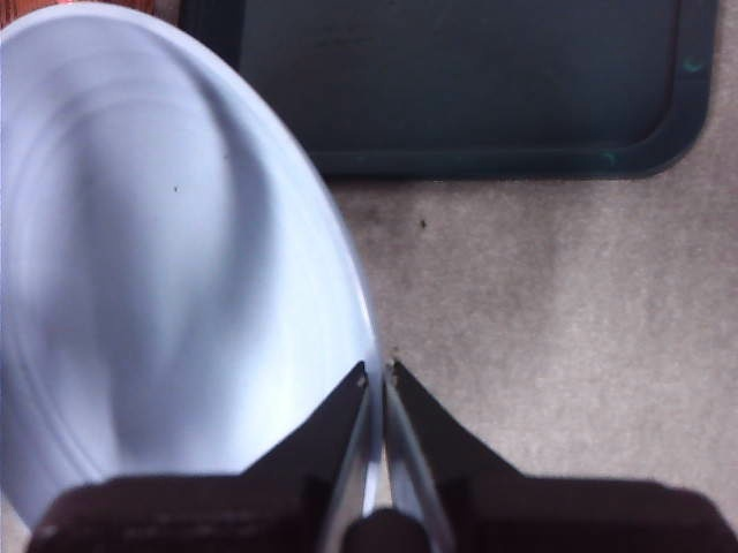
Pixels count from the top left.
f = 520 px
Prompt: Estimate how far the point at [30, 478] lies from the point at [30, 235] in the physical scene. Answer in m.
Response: The distance from the point at [30, 235] to the point at [30, 478] is 0.086 m.

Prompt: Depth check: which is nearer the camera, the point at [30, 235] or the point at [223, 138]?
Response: When the point at [30, 235] and the point at [223, 138] are compared by distance to the camera, the closer is the point at [223, 138].

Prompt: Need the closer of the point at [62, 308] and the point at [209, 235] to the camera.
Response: Checking the point at [62, 308] against the point at [209, 235], the one with less depth is the point at [209, 235].

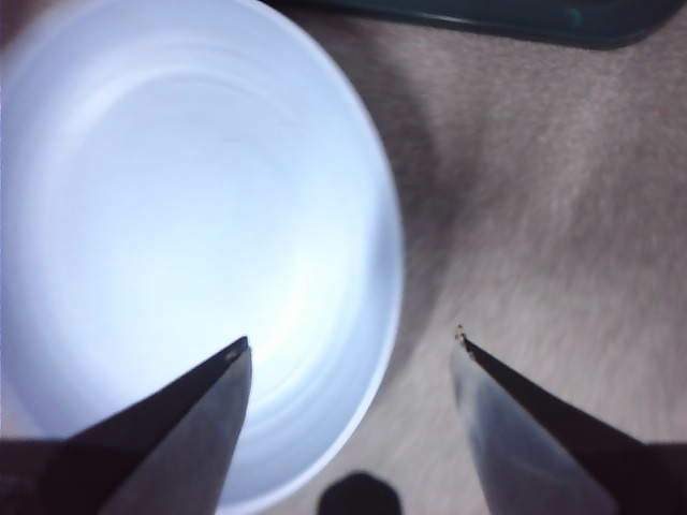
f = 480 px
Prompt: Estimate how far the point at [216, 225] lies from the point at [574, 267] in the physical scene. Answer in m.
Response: The distance from the point at [574, 267] to the point at [216, 225] is 0.136 m.

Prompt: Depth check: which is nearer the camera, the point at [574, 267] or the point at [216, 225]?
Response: When the point at [574, 267] and the point at [216, 225] are compared by distance to the camera, the closer is the point at [574, 267].

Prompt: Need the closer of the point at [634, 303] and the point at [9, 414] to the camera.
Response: Checking the point at [634, 303] against the point at [9, 414], the one with less depth is the point at [634, 303].

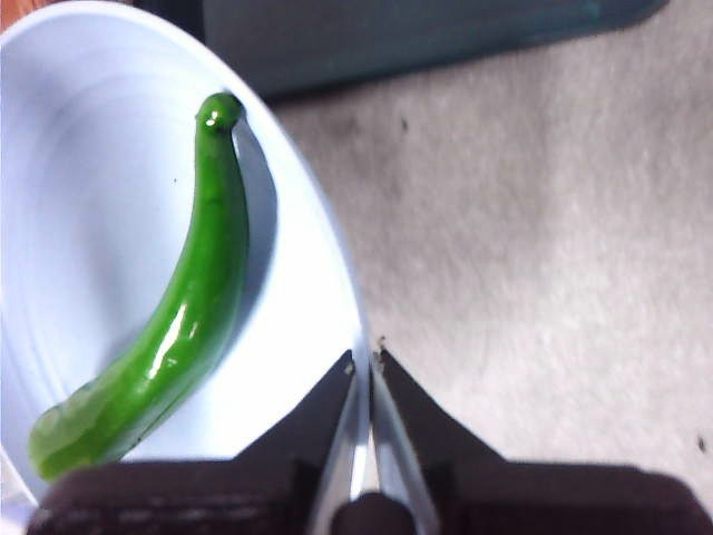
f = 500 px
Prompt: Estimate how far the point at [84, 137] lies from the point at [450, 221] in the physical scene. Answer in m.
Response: The distance from the point at [450, 221] to the point at [84, 137] is 0.142 m.

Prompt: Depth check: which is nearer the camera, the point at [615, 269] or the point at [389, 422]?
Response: When the point at [615, 269] and the point at [389, 422] are compared by distance to the camera, the closer is the point at [389, 422].

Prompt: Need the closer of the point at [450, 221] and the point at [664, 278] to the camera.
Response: Checking the point at [450, 221] against the point at [664, 278], the one with less depth is the point at [664, 278].

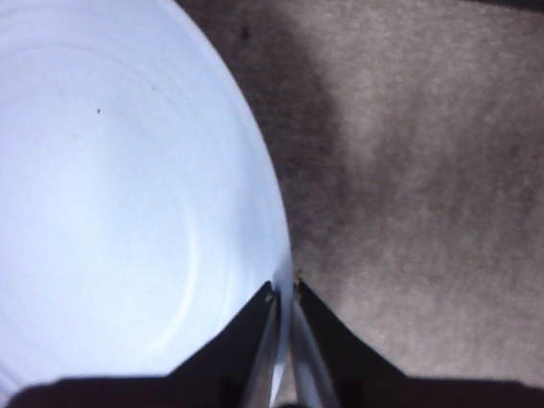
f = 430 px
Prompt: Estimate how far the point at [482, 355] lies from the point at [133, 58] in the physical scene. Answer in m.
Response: The distance from the point at [133, 58] to the point at [482, 355] is 0.146 m.

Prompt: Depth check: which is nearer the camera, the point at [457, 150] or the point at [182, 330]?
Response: When the point at [457, 150] and the point at [182, 330] are compared by distance to the camera, the closer is the point at [457, 150].

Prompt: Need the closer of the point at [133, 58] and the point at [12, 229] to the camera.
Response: Checking the point at [133, 58] against the point at [12, 229], the one with less depth is the point at [133, 58].

